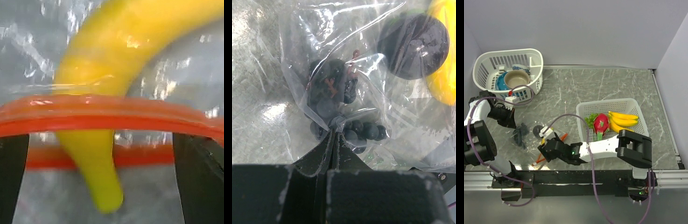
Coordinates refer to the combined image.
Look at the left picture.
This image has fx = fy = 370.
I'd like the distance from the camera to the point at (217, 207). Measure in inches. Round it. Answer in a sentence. It's 3 inches away.
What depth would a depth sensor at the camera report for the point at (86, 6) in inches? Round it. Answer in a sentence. That's 8 inches.
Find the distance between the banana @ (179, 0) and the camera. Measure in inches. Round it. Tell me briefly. Approximately 6 inches.
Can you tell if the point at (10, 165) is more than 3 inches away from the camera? Yes
